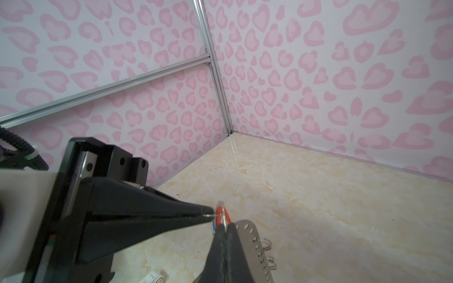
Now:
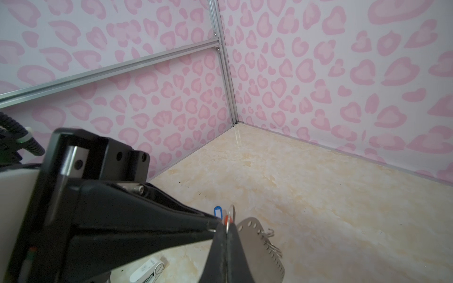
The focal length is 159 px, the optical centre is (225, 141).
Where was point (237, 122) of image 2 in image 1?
[232, 131]
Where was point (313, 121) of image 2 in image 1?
[304, 126]
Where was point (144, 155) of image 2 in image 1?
[144, 162]
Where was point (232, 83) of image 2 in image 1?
[225, 95]
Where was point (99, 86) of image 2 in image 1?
[96, 104]
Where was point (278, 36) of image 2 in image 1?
[265, 49]
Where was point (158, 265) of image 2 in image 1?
[158, 278]
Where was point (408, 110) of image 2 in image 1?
[388, 110]
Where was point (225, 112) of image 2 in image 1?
[220, 123]
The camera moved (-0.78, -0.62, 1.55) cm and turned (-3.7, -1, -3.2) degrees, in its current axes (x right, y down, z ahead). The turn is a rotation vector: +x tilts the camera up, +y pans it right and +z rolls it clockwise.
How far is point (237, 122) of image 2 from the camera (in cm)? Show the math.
In image 1: (232, 131)
Lens distortion: small
Corrected for the turn = (232, 131) rotated by (3.7, 1, 3.2) degrees = (236, 121)
Disparity in x = 236 − 237 = -1 px, too small to triangulate
Depth by eye ≈ 94.7 cm
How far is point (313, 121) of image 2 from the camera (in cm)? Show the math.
In image 1: (304, 126)
Lens distortion: small
Corrected for the turn = (304, 126) rotated by (3.7, 1, 3.2) degrees = (309, 120)
Disparity in x = 309 − 313 = -4 px, too small to triangulate
Depth by eye ≈ 60.2 cm
